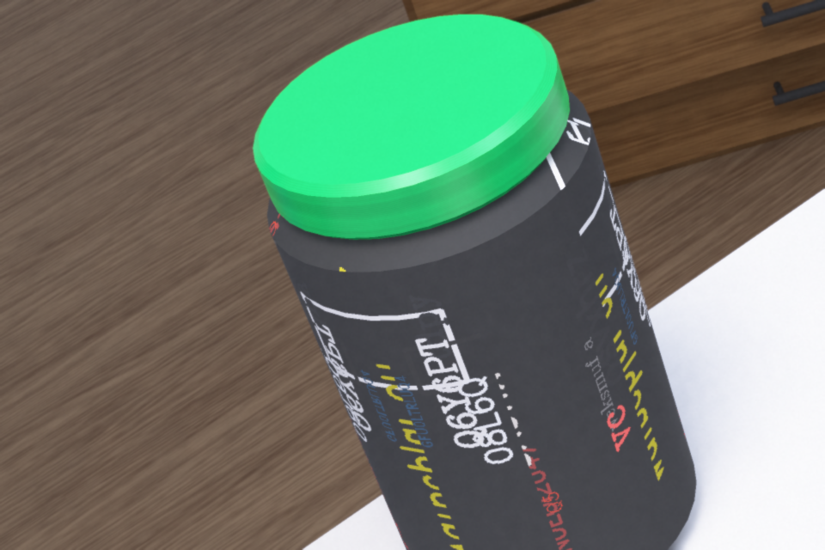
Estimate the distance from the camera to the surface at (91, 117). (Unit: meters) Leave out the unit.
2.67

What distance separates the surface at (311, 351) from the camera (meters)? Leave out the unit.
2.06

By how much does the camera's distance to the surface at (45, 64) exceed its distance to the jar at (476, 291) (meters)? Leave out the unit.
2.44

Which is the closer of the two, the surface at (355, 167) or the surface at (797, 40)?
surface at (355, 167)

